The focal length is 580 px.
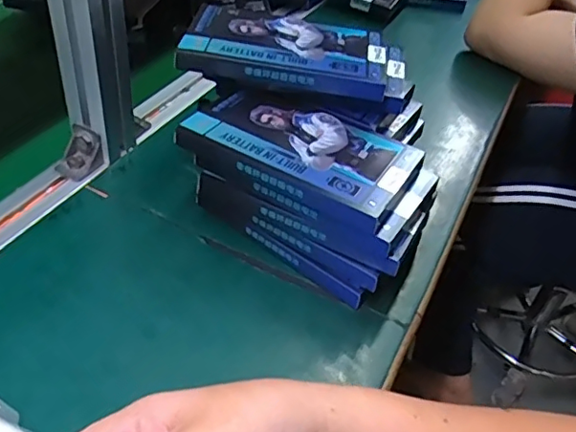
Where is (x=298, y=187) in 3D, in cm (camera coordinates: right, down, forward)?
(0.7, -1.9, 39.8)

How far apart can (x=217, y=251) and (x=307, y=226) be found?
8.2 centimetres

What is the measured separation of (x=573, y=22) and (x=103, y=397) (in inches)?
24.93

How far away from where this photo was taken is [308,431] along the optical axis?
252 millimetres

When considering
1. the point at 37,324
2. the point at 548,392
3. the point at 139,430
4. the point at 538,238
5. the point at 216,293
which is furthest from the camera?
the point at 548,392

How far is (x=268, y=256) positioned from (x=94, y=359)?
149mm

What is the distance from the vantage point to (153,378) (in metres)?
0.378

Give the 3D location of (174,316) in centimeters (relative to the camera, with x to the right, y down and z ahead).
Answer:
(-8.1, 7.2, 41.1)

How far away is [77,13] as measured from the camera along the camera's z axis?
431 millimetres

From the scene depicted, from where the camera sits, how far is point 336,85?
45.0cm

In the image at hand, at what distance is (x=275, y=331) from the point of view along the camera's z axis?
413 mm

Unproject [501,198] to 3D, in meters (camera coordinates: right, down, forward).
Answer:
(0.342, -0.028, 0.925)

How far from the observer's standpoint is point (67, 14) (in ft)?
1.426

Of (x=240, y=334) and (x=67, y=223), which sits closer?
(x=240, y=334)

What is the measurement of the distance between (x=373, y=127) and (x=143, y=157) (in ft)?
0.711

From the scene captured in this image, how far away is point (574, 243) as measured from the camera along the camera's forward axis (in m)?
0.895

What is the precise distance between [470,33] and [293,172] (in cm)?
47.7

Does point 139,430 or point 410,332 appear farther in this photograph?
point 410,332

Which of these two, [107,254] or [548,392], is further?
[548,392]

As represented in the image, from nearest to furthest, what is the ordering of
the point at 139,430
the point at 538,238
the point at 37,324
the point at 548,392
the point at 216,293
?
the point at 139,430, the point at 37,324, the point at 216,293, the point at 538,238, the point at 548,392

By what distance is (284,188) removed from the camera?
0.402 m

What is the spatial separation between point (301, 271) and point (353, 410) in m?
0.183

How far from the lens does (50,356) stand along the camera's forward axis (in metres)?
0.374
